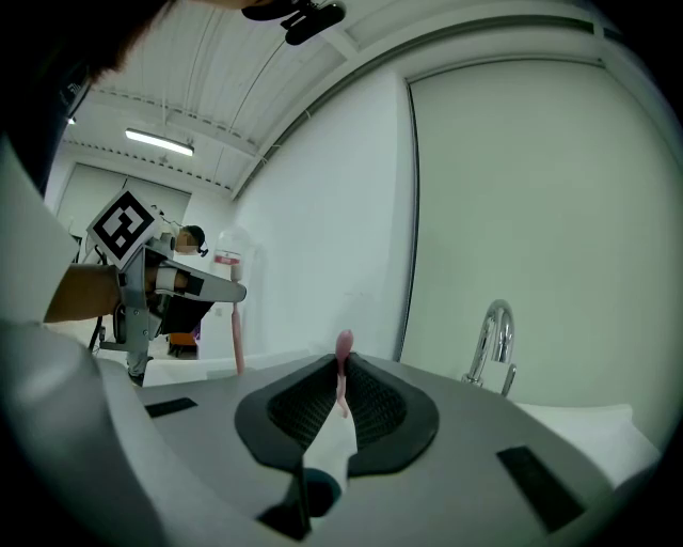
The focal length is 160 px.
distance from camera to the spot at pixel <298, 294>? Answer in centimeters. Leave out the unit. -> 71.9
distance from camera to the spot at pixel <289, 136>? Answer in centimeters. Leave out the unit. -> 155.4
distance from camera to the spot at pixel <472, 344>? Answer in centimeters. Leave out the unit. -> 36.0
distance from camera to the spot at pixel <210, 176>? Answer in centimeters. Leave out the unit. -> 253.7
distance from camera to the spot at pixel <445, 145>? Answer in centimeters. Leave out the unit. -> 50.2
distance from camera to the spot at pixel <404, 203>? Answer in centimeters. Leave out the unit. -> 52.7
